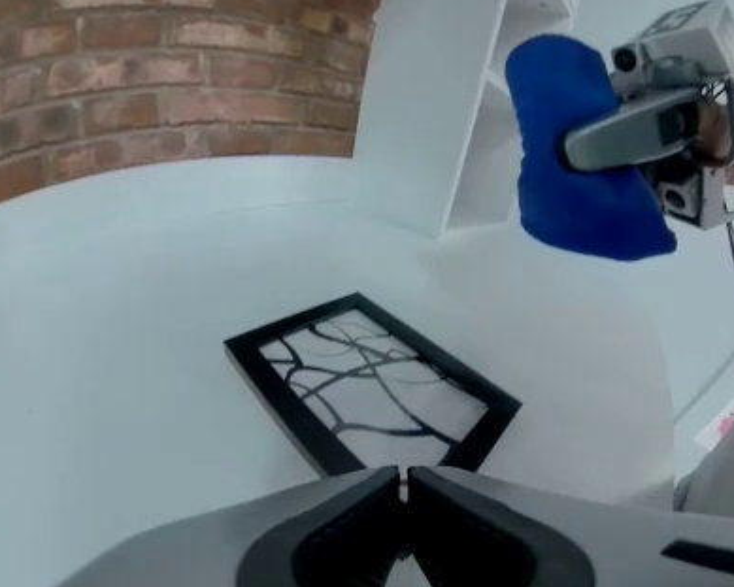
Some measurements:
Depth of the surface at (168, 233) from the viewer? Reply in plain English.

The distance from the camera to the surface at (168, 233) is 33.6 centimeters.

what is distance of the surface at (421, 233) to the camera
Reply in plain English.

Seen from the camera, the surface at (421, 233) lies at a depth of 43.9 centimeters.

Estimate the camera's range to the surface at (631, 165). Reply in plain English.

The range from the camera to the surface at (631, 165) is 9.7 centimeters.

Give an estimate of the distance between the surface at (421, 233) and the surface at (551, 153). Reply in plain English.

Between the surface at (421, 233) and the surface at (551, 153), the distance is 32.1 centimeters.

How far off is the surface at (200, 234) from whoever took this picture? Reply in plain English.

In camera coordinates, the surface at (200, 234) has a depth of 33.7 centimeters.

